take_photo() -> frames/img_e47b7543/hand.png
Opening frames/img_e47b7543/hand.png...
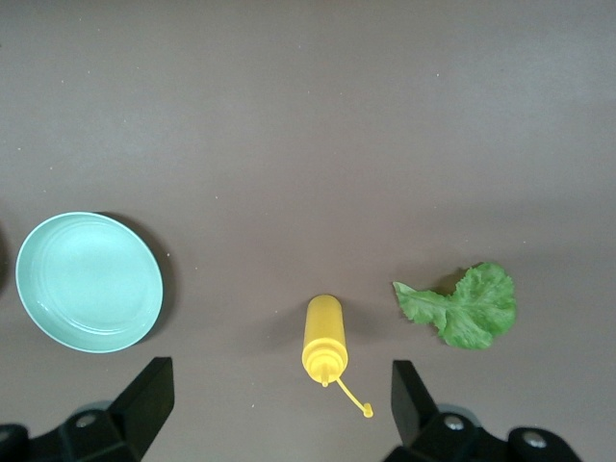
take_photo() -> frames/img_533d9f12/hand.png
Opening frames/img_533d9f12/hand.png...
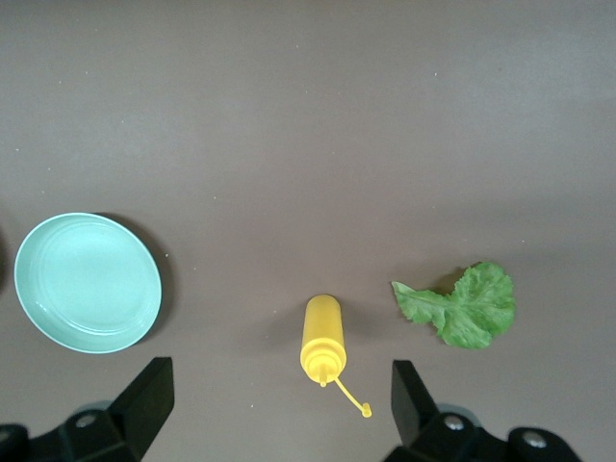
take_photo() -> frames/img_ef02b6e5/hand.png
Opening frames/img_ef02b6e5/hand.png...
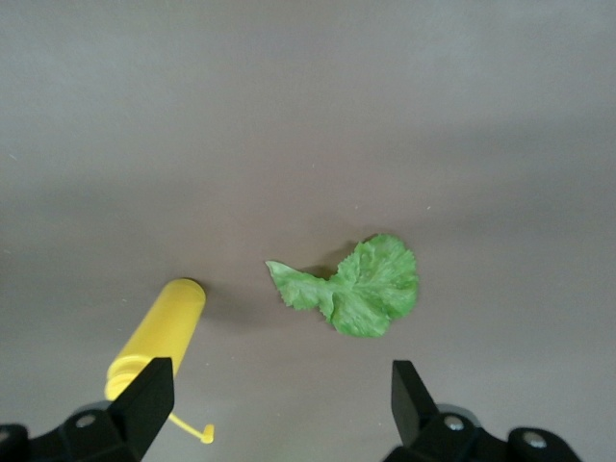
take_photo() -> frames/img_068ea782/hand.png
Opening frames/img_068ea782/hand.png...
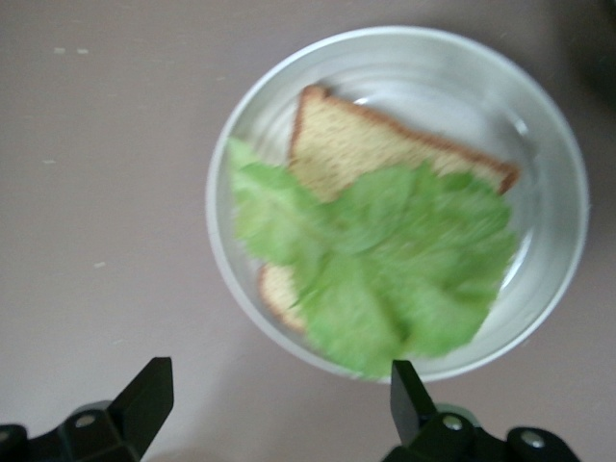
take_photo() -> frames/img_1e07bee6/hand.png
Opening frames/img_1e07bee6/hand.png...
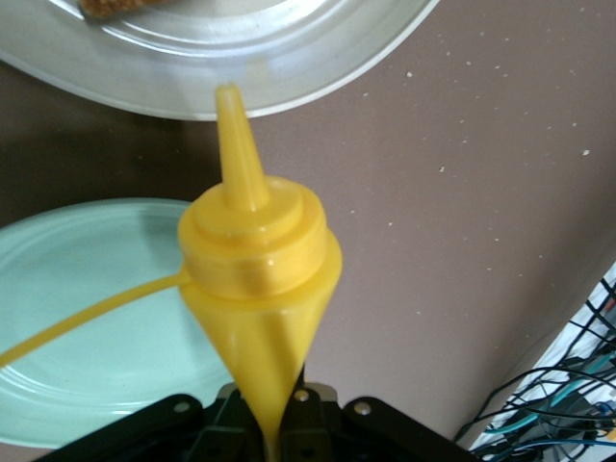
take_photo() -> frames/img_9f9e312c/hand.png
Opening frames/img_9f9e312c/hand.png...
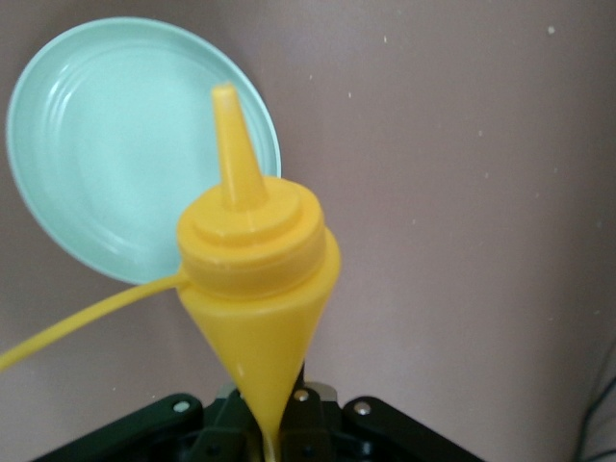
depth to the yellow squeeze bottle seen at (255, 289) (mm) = 150
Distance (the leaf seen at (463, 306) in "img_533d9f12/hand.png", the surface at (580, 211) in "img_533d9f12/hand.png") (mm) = 195
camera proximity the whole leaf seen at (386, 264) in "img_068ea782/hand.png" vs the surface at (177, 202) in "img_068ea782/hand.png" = whole leaf seen at (386, 264) in "img_068ea782/hand.png"
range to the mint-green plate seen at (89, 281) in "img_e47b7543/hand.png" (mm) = 516
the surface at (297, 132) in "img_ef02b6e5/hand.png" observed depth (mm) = 358
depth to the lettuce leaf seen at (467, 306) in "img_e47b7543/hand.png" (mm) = 496
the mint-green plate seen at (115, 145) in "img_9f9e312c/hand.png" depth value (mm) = 293
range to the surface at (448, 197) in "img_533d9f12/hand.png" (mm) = 481
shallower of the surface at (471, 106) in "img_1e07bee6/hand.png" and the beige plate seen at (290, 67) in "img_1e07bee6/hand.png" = beige plate seen at (290, 67) in "img_1e07bee6/hand.png"
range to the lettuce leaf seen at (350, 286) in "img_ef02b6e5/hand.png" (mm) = 400
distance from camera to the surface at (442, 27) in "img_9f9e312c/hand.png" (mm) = 278
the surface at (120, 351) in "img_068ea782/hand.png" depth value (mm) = 351
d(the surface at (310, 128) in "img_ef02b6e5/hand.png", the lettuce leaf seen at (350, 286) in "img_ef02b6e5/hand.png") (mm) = 169
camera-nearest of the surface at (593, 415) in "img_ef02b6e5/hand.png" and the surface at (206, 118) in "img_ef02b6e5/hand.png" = surface at (206, 118) in "img_ef02b6e5/hand.png"
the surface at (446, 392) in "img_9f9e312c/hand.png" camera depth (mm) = 406
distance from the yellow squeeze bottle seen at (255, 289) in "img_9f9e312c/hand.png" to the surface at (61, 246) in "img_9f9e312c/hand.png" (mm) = 268
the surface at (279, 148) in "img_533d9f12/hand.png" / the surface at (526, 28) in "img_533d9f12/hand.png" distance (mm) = 327
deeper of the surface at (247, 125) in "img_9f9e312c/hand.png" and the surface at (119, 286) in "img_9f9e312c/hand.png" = surface at (119, 286) in "img_9f9e312c/hand.png"
